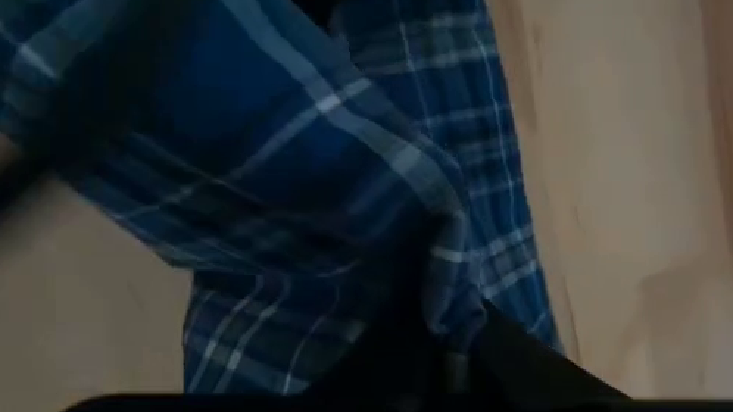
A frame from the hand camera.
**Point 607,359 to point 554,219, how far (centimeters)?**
Somewhere around 9.8 cm.

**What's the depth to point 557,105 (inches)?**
About 9.8 in from the camera.

